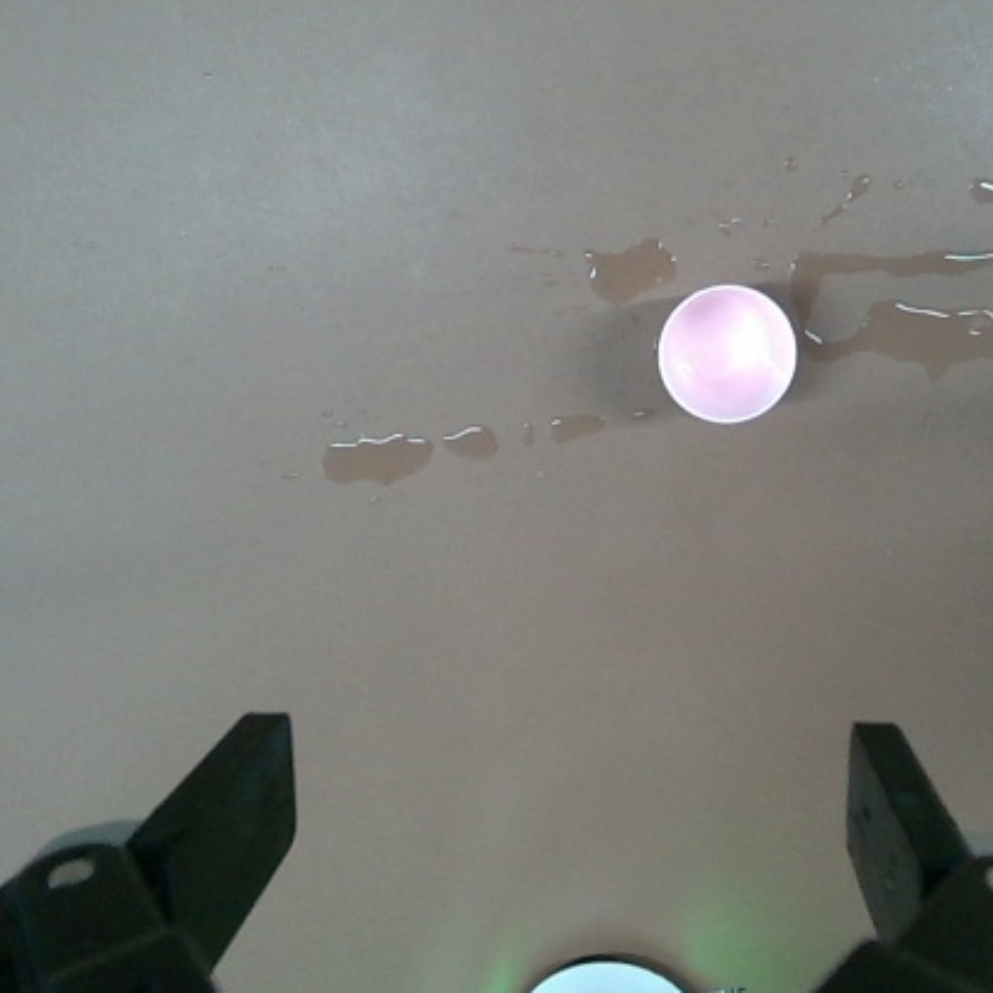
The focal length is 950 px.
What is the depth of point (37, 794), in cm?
68.5
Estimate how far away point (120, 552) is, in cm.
64.3
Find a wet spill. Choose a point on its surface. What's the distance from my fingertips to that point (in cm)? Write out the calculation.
Where the fingertips would meet: pixel (572, 775), depth ≈ 16.4 cm
Wet spill: pixel (620, 274), depth ≈ 59.8 cm
Forward = object depth - fingertip depth = 59.8 - 16.4 = 43.4 cm
Right of the fingertips ≈ 0.3 cm
Down from the fingertips ≈ -15.3 cm
Straight-line distance = √(forward² + right² + down²) = √(43.4² + 0.3² + (-15.3)²) = 46.0 cm
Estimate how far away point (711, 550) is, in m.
0.639
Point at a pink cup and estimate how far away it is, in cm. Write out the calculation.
Position in the image: (725, 347)
Opposite edges: (659, 354), (796, 354)
Size in the image = 796 - 659 = 137 px
Actual size ≈ 7.8 cm
Distance from the camera = focal length · actual size / size in the image = 950 · 7.8 / 137 = 54.1 cm
